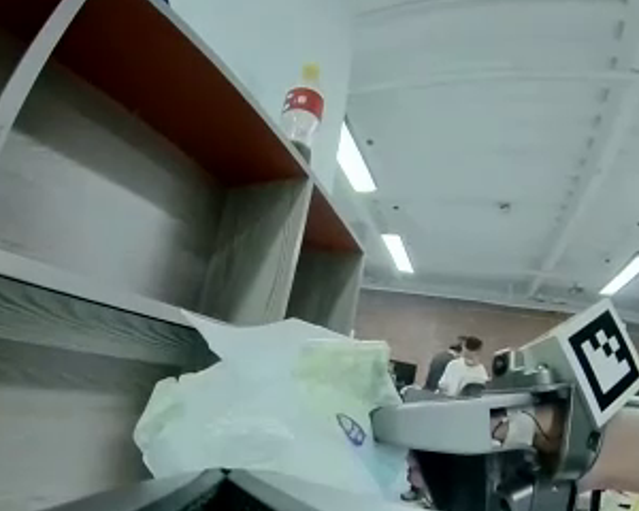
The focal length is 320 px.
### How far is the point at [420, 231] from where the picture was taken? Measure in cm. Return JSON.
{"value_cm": 416.2}

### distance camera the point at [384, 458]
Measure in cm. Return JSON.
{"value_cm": 19.2}

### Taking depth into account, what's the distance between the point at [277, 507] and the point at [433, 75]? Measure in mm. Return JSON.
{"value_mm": 2561}

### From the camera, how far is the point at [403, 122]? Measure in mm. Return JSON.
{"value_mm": 2604}

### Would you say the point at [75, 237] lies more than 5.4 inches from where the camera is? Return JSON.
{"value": true}

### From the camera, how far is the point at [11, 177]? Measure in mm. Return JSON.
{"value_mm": 197}

